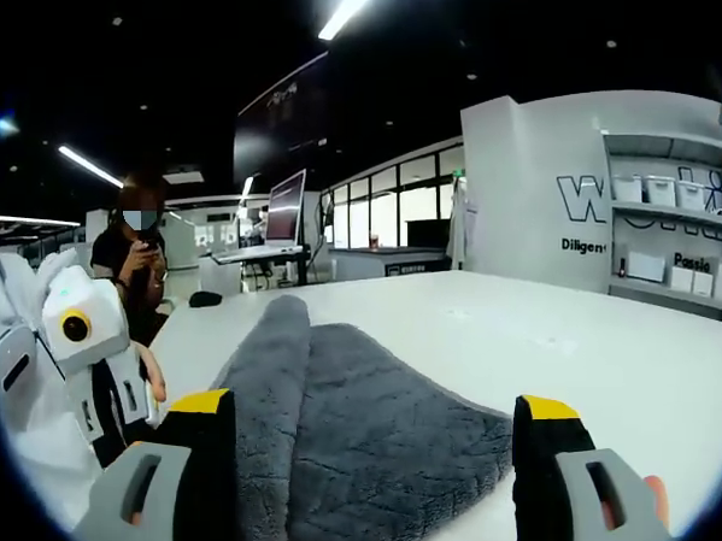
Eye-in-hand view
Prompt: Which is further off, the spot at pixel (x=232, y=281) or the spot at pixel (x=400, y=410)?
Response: the spot at pixel (x=232, y=281)

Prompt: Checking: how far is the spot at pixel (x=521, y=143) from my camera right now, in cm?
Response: 208 cm

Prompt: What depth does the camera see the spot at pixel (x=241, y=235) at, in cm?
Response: 533 cm

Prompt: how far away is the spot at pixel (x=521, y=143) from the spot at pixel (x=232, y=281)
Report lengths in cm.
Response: 377 cm

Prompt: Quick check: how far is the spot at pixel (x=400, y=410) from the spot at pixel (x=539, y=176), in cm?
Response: 278 cm

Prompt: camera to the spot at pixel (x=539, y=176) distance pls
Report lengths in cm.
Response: 202 cm

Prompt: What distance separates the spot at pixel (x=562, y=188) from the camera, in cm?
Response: 184 cm

